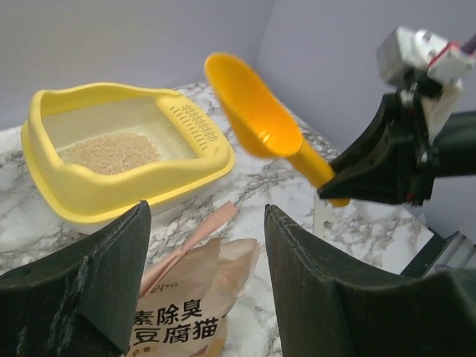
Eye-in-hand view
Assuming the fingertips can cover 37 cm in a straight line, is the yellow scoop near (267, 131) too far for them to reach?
No
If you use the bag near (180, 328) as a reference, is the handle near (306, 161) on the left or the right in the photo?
Right
